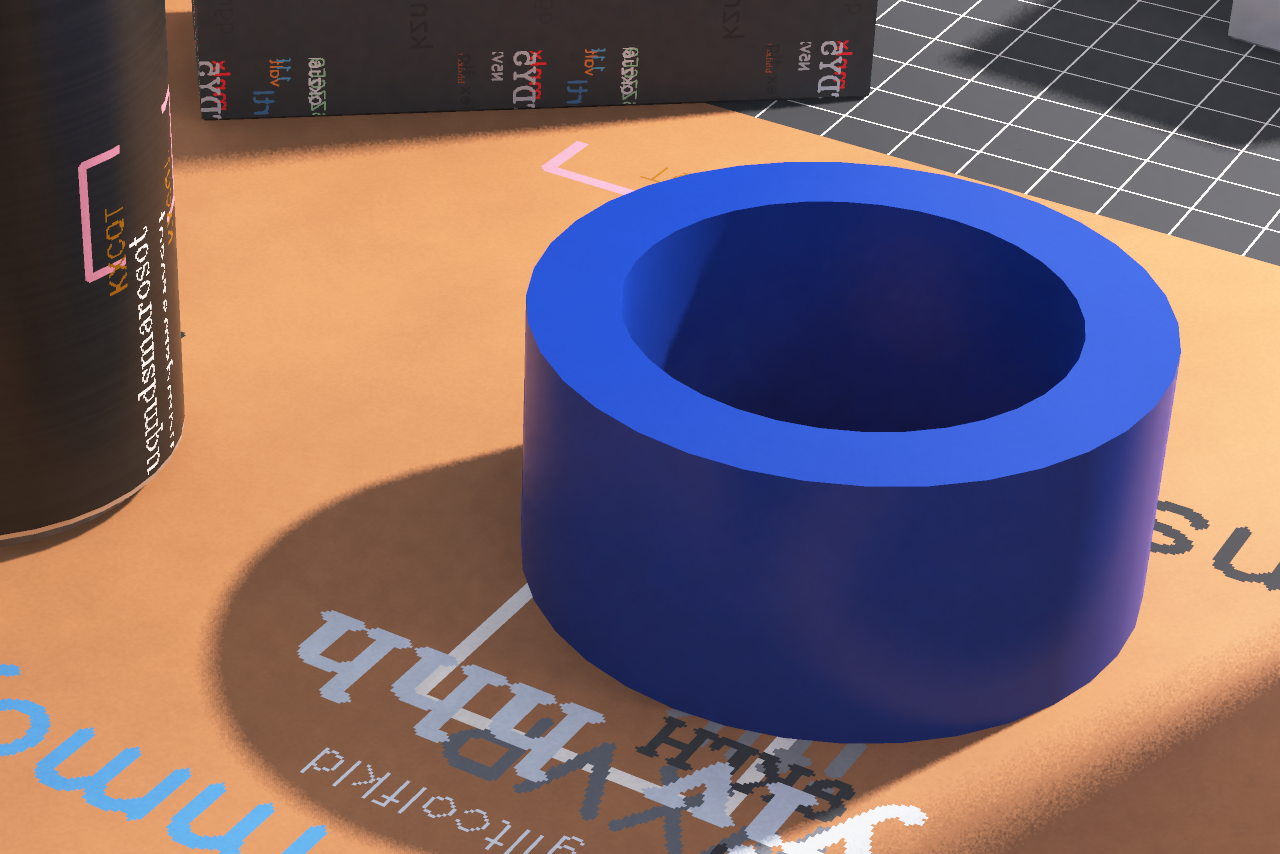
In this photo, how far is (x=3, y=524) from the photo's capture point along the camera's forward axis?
19.64 inches

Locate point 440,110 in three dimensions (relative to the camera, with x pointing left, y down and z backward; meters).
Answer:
(0.044, -0.069, -0.653)

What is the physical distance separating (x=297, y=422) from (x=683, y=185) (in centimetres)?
8.3

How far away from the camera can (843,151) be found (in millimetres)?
646

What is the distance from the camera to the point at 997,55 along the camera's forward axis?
0.692 meters

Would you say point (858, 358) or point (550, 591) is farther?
point (858, 358)

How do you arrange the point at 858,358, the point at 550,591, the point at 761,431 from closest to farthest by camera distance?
the point at 761,431 < the point at 550,591 < the point at 858,358

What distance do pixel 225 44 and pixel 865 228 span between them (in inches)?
6.97

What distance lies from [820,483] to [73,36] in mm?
135

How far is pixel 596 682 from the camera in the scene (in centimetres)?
48.0

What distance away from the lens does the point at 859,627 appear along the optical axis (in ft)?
1.500

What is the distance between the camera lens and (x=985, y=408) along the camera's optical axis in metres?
0.529

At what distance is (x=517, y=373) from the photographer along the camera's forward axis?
22.09 inches

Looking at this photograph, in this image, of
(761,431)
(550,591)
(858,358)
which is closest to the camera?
(761,431)

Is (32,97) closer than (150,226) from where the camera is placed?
Yes

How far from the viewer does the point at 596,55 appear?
652 mm

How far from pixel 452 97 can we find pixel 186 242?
0.264 ft

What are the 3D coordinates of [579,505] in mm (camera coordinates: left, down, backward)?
(10, 12, -472)

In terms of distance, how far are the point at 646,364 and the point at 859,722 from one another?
0.065 metres

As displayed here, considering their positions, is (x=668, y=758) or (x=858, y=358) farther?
(x=858, y=358)

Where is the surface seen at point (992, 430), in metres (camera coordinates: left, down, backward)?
(-0.054, 0.001, -0.458)

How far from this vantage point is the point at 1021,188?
0.635m

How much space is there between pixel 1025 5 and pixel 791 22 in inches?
3.38
